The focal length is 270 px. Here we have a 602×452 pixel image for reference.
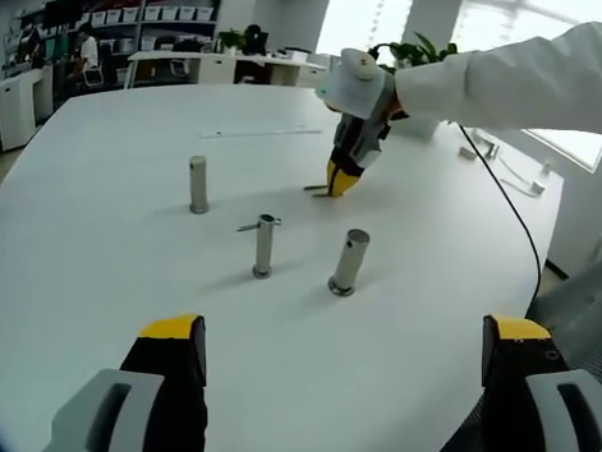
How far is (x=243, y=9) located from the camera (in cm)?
387.7

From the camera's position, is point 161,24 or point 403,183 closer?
point 403,183

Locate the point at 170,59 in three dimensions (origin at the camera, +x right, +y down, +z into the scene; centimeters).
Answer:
(-222.0, -257.1, 336.9)

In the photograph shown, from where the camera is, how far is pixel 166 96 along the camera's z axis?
2.372 feet

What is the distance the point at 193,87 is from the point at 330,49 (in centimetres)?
346.1

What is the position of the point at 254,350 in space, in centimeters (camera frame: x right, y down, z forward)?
(-3.7, 9.6, 19.0)

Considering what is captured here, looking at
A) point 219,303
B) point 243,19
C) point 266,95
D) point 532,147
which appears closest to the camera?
point 219,303

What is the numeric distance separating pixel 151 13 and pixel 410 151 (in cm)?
533.9

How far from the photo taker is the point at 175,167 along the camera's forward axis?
1.249 ft

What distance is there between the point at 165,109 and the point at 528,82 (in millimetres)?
764

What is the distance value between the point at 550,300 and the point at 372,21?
3732 mm

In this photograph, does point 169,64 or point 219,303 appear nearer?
point 219,303

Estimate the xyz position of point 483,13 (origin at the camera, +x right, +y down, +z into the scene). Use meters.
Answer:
(1.650, -1.991, 1.482)

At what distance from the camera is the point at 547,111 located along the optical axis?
0.561ft

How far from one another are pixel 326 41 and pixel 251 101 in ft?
12.095

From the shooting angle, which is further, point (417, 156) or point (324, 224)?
point (417, 156)

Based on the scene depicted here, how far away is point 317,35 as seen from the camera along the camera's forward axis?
3.583 m

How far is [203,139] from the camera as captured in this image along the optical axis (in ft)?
1.588

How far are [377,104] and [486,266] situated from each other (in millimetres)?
266

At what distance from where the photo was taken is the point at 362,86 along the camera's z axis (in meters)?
0.246

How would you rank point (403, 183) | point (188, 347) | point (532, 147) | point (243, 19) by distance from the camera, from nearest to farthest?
point (188, 347) < point (403, 183) < point (532, 147) < point (243, 19)

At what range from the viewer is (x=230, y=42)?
2659mm

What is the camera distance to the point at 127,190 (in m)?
0.312
